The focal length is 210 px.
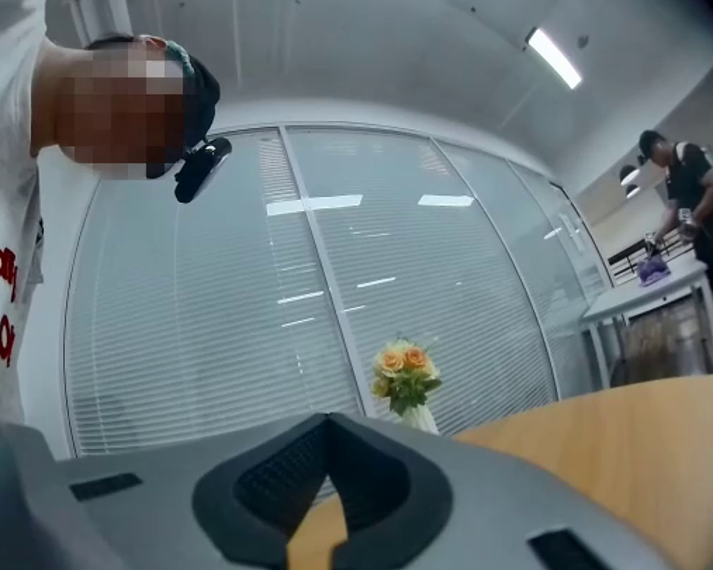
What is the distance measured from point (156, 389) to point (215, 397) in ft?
0.619

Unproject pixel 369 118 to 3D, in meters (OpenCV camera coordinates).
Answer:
(0.101, -1.059, 1.199)

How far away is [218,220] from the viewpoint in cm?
67.0

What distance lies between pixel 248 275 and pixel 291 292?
153 millimetres

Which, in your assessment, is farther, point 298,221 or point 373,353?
point 298,221

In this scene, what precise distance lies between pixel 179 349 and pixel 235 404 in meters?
0.234

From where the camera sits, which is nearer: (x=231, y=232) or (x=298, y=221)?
(x=231, y=232)

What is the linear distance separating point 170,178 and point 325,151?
2.373 ft

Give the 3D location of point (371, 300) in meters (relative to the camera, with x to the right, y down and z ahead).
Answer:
(0.052, 0.051, 0.706)

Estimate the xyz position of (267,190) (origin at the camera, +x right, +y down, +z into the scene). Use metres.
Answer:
(-0.344, -0.384, 0.778)

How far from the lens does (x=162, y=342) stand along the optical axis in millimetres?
462

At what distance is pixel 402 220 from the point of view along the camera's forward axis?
2.960ft

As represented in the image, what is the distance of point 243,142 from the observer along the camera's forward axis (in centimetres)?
86.4

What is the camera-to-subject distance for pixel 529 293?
38.92 inches

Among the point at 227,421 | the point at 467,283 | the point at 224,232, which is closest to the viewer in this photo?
the point at 227,421

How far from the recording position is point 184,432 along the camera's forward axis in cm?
38.6

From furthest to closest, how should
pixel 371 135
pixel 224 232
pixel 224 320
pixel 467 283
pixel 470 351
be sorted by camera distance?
pixel 371 135 > pixel 467 283 > pixel 470 351 > pixel 224 232 > pixel 224 320

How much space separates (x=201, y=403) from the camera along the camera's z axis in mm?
437

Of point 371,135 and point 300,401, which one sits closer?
point 300,401

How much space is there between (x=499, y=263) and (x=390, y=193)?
0.646 meters

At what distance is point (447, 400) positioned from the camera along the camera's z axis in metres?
0.641

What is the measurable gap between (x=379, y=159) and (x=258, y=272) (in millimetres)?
854

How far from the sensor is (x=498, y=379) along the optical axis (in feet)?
2.397
